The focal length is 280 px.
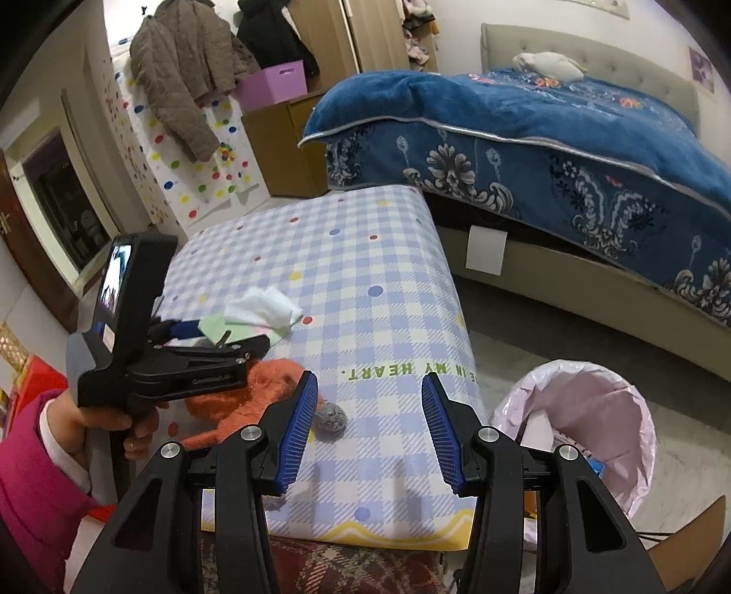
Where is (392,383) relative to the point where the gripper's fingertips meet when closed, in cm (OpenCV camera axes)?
(1.6, 1.8, 7.5)

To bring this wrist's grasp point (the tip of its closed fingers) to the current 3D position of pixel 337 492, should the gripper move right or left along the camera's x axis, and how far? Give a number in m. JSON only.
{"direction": "left", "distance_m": 0.021}

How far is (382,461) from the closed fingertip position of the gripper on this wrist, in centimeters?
7.2

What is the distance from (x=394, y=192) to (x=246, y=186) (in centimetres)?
144.1

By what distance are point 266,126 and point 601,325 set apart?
1.740m

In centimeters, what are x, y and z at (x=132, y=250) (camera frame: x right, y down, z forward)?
(-14.0, -3.6, 12.0)

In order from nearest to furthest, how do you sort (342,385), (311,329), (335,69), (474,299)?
(342,385)
(311,329)
(474,299)
(335,69)

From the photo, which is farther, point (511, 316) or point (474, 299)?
point (474, 299)

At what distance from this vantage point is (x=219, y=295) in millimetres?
322

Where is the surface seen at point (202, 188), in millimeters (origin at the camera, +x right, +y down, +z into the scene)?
(-930, -682, 1260)

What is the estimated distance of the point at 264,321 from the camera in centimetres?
25.1

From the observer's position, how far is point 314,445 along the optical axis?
180 mm

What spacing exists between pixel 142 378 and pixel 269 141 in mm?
1604

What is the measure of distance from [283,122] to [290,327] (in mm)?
1374

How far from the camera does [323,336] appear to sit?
24.8 centimetres

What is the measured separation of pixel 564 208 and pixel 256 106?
156.8cm

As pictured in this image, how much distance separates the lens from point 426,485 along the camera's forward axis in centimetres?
15.0

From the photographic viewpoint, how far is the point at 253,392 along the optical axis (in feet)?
0.615

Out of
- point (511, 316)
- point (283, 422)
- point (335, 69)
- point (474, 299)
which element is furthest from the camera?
point (335, 69)

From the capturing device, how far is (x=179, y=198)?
1181mm

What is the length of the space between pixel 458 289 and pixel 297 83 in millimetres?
1376

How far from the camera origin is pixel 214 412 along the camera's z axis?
18.6cm

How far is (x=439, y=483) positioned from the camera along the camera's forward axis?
0.494 ft

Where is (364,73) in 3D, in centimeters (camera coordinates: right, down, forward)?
(-1.0, -49.8, 43.7)

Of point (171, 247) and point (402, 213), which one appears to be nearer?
point (171, 247)

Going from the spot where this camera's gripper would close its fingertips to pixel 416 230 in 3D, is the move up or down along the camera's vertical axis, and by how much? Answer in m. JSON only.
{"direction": "up", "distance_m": 0.140}

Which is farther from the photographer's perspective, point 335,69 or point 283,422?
point 335,69
